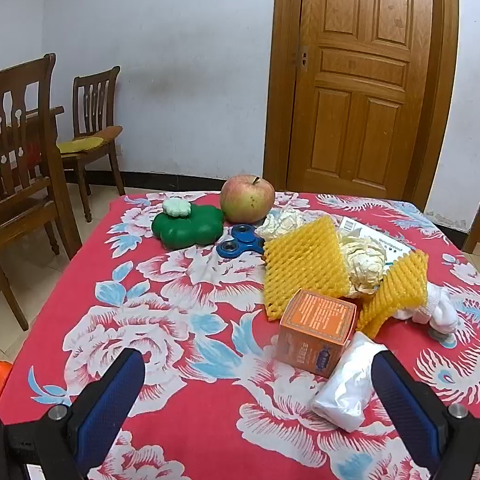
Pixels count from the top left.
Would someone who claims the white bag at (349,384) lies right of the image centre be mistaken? No
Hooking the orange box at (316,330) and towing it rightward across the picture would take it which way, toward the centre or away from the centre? Away from the centre
